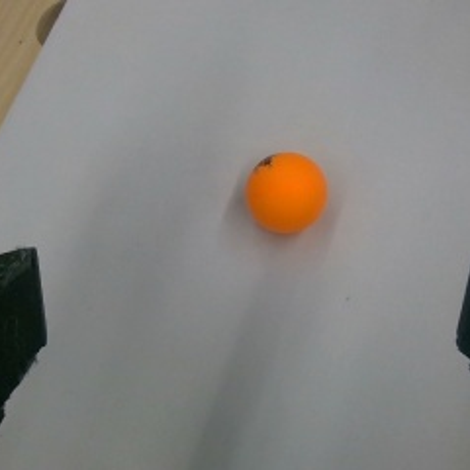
**Width of the ball please. Measure in mm.**
about 38 millimeters

**distance camera the ball
Measure in mm.**
about 198 millimeters

